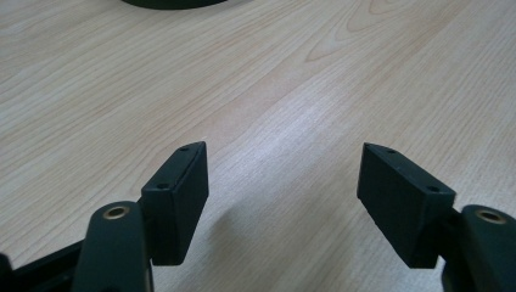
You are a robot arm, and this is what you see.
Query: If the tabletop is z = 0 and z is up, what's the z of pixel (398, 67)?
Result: roughly 0 mm
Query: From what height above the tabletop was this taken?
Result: roughly 111 mm
